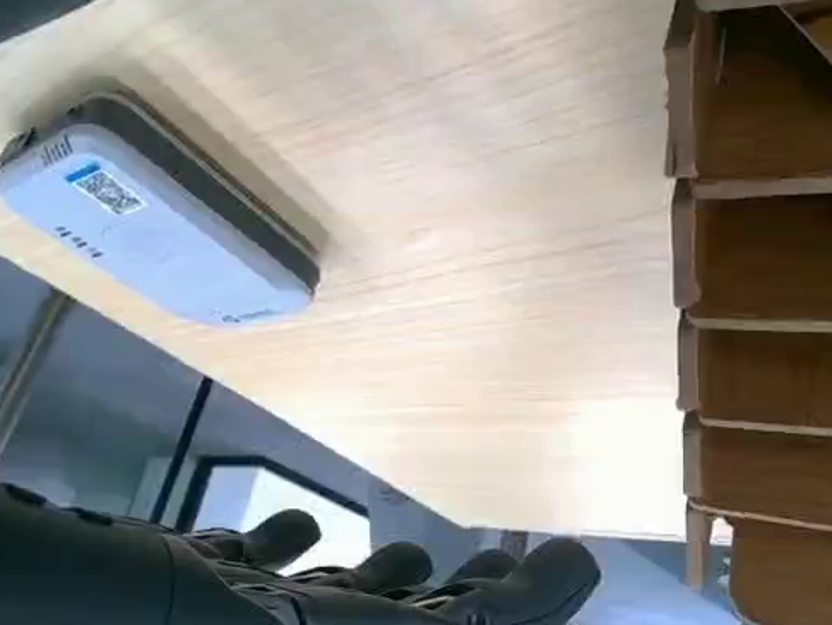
Looking at this picture, how long is the sensor? I need it in millimeters.
Answer:
123 mm
